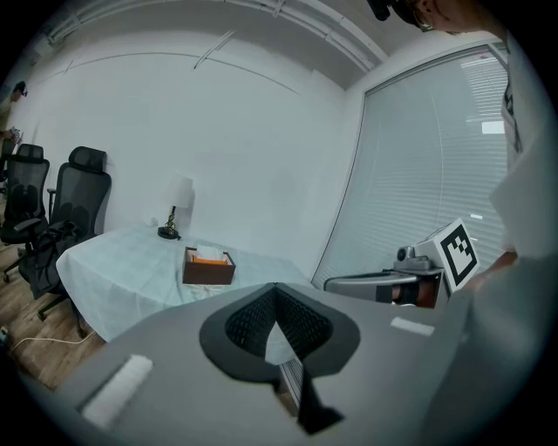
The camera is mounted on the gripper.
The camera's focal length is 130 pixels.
The distance from the camera to the surface at (297,160) minus the distance to the surface at (378,181) comes out to 375 millimeters.
The surface at (231,185) sits deeper in the scene than the surface at (374,281), by 741 millimeters.
distance from the surface at (259,126) to the surface at (297,160) is roughly 386 millimeters
